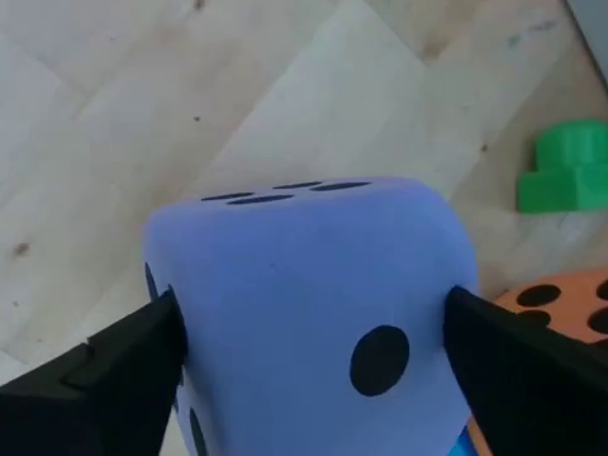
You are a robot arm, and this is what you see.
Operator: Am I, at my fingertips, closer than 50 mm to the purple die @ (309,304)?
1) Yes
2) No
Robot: 1
